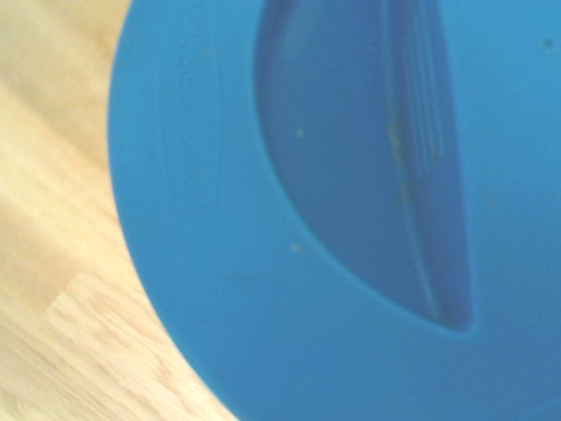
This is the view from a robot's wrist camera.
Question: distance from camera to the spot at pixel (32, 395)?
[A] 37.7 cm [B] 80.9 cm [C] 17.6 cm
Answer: [A] 37.7 cm

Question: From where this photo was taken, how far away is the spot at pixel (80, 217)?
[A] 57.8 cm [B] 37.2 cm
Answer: [B] 37.2 cm

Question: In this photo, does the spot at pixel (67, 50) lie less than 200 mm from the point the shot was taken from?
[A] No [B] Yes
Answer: [A] No

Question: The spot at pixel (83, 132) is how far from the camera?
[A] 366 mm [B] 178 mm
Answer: [A] 366 mm

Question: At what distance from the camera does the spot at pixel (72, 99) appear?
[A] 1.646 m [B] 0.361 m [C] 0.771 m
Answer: [B] 0.361 m

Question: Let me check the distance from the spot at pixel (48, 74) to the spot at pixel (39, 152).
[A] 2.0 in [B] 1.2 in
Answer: [A] 2.0 in

